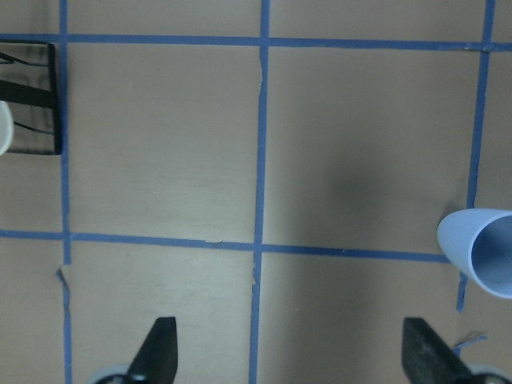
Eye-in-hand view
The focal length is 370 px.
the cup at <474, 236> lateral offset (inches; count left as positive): -7.0
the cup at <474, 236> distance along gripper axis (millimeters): 171
